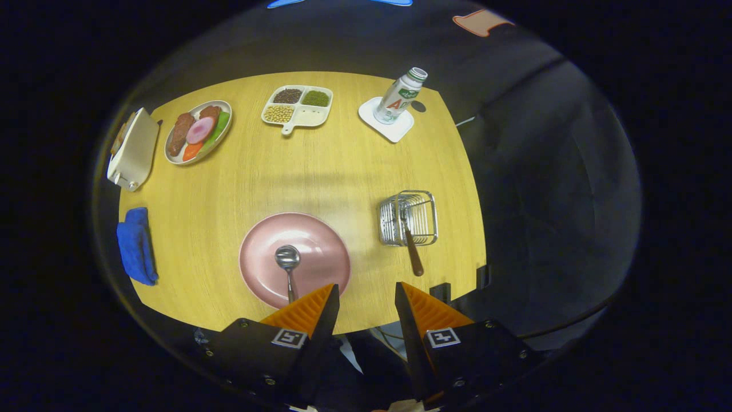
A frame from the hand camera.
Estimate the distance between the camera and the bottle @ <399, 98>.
Its depth is about 33.1 centimetres.

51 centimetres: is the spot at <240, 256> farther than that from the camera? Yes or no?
no

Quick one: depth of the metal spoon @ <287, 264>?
About 29.1 centimetres.

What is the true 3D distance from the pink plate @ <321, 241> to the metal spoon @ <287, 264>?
Looks like 7.8 centimetres.

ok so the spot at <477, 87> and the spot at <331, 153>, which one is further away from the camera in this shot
I think the spot at <477, 87>.

